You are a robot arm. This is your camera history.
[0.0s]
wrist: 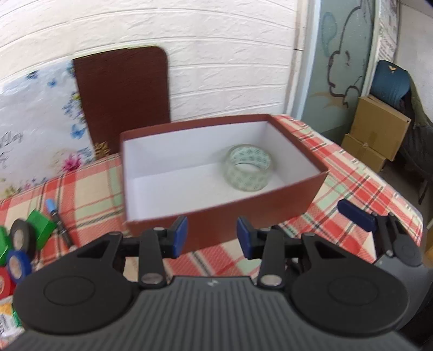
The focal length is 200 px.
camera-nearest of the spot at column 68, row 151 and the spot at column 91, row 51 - the spot at column 91, row 51
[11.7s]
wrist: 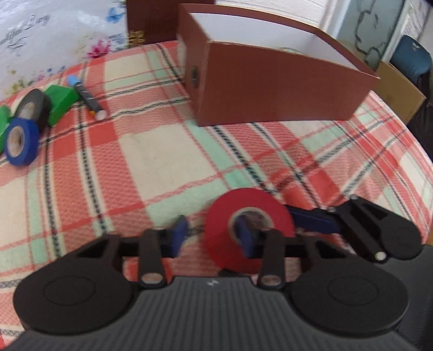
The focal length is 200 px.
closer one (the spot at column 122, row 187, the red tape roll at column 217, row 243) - the red tape roll at column 217, row 243
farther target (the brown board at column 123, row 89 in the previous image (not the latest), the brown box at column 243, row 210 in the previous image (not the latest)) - the brown board
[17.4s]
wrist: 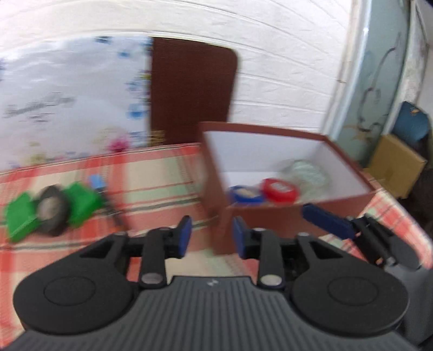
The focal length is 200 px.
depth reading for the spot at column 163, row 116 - 41.0 centimeters
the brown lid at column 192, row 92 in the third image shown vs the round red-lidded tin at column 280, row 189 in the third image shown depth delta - 8.1 centimeters
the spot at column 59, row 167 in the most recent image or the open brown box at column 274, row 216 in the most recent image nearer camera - the open brown box at column 274, row 216 in the most recent image
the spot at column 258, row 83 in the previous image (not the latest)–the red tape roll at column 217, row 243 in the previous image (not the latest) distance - 15.2 centimeters
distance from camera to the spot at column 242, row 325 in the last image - 4.2 centimeters
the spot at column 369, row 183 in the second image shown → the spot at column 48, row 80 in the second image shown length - 54.0 centimeters
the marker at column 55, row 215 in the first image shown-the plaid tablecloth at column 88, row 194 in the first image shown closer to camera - the marker
